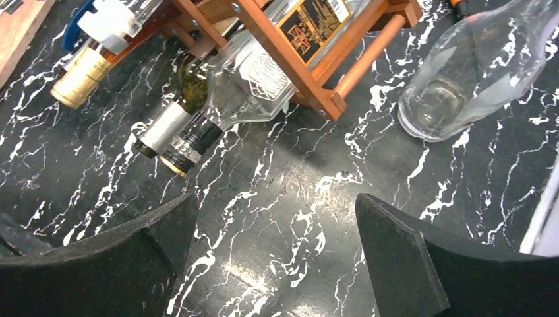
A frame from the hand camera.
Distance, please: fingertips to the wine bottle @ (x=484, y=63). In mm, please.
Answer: That's about 221 millimeters.
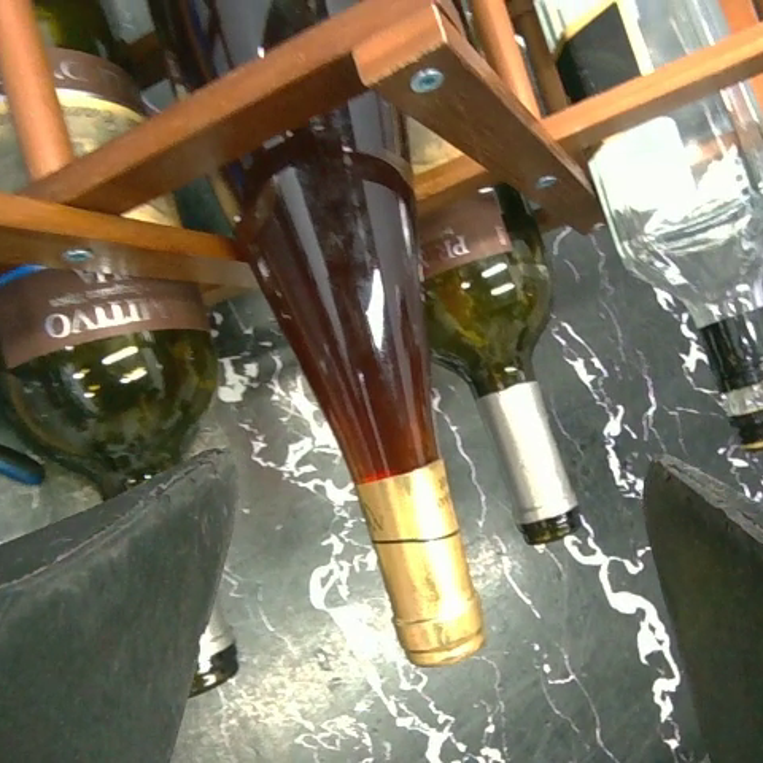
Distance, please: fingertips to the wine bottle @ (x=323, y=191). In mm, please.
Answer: That's about 99 millimeters.
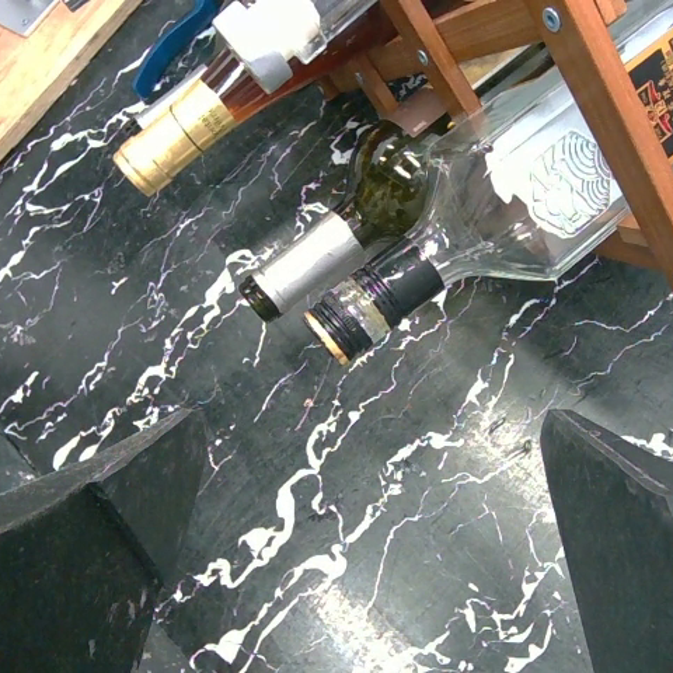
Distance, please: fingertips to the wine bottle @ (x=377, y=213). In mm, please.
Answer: That's about 204 millimeters.
